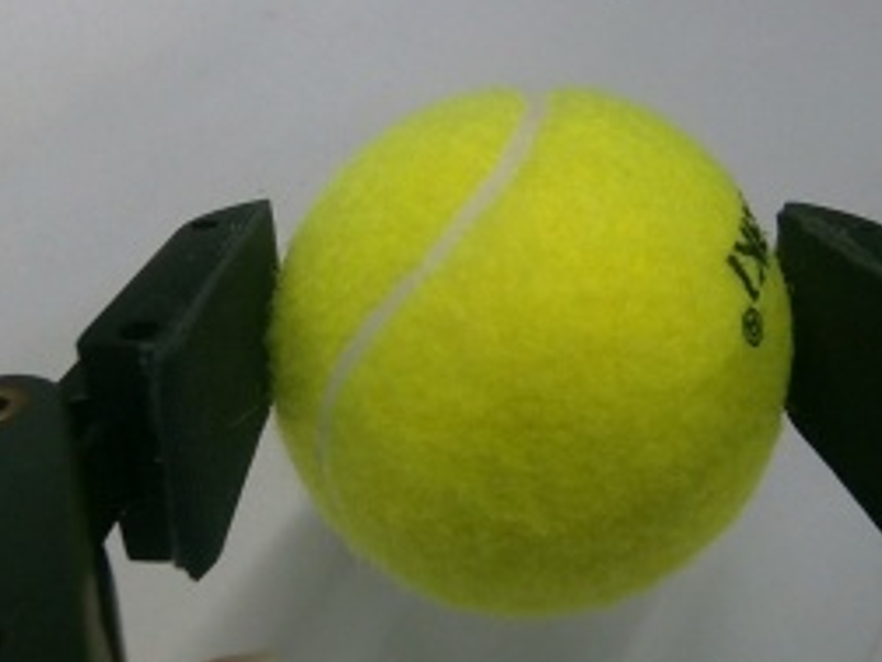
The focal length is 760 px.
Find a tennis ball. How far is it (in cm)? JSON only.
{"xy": [530, 331], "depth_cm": 8.2}
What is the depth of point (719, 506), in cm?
9.3
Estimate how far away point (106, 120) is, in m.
0.186
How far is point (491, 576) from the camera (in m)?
0.090
